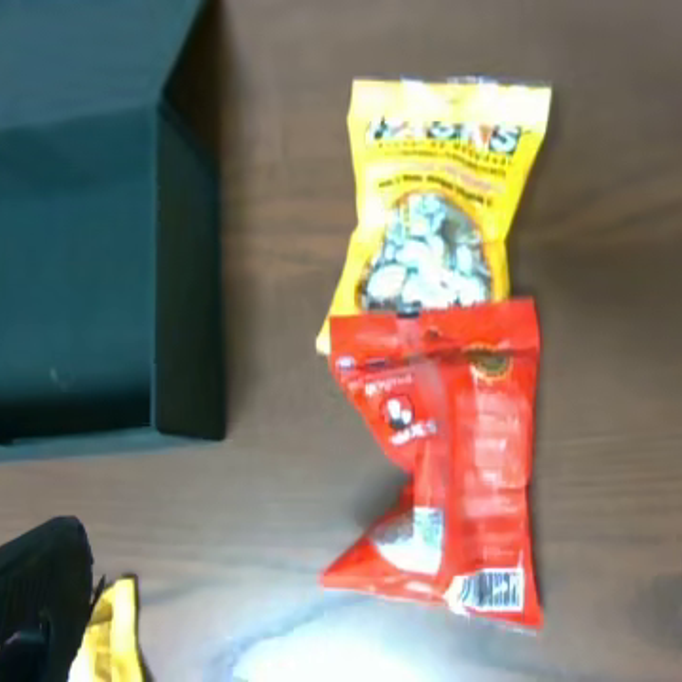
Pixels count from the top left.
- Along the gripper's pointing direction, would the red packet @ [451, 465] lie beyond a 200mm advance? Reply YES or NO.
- NO
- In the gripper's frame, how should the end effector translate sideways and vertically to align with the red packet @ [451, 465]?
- Move 3.4cm right and 10.5cm down.
